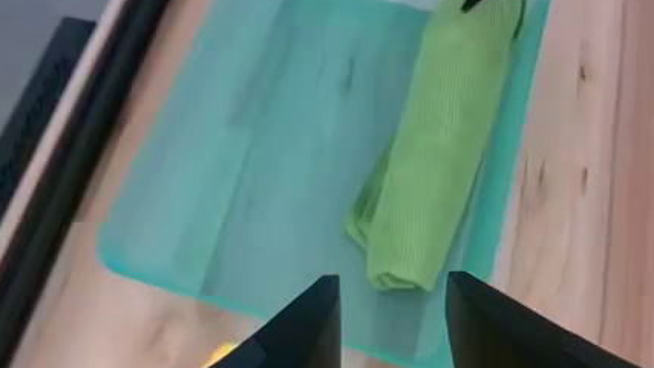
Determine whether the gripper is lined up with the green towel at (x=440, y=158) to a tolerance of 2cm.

No.

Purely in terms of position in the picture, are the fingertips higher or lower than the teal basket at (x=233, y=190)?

Lower.

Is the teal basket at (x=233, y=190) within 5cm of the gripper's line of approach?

No.

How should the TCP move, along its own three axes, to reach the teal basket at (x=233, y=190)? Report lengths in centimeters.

Left by 8.1cm, down by 4.1cm, forward by 20.2cm.

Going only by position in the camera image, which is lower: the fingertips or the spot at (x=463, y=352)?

The spot at (x=463, y=352).

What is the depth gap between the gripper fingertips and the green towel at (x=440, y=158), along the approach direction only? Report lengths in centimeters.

About 16.0cm.

